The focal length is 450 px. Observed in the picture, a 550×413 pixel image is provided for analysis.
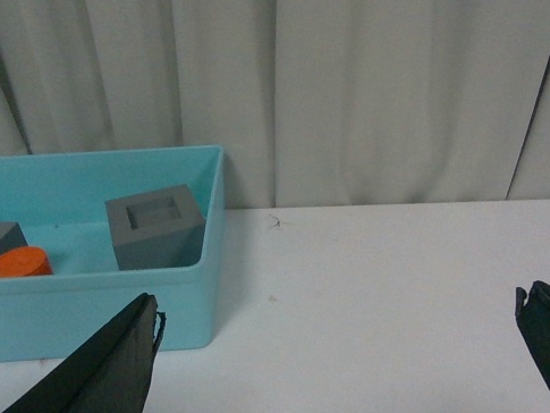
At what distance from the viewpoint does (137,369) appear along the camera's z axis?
0.295 ft

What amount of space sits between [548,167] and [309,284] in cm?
36.8

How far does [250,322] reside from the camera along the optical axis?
0.452m

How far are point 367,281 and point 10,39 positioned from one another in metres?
0.483

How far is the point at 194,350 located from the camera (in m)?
0.426

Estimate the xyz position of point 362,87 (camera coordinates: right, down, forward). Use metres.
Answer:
(0.103, -0.140, 0.529)

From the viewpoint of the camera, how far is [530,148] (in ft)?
1.877

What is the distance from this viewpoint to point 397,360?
1.342ft

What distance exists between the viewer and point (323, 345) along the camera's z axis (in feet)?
1.394

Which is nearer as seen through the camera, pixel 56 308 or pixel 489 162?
pixel 56 308

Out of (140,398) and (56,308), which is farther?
(56,308)

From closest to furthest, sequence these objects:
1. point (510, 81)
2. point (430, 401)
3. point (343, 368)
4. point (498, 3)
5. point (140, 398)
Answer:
point (140, 398), point (430, 401), point (343, 368), point (498, 3), point (510, 81)

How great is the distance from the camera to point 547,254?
52.5cm

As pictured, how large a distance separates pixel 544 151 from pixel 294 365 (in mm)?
431

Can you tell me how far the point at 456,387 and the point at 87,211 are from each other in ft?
1.558

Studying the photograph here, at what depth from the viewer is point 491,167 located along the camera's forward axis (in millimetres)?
592

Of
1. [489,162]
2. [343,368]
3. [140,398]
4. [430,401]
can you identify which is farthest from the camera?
[489,162]

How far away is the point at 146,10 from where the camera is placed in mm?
477

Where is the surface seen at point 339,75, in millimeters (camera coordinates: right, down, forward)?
(74, -149, 509)

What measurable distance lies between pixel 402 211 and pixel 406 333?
0.215 metres

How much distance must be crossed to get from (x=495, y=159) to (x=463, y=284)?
7.63 inches

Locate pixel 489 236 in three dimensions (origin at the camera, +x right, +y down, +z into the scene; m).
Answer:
(0.268, 0.038, 0.557)

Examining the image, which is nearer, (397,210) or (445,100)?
(445,100)
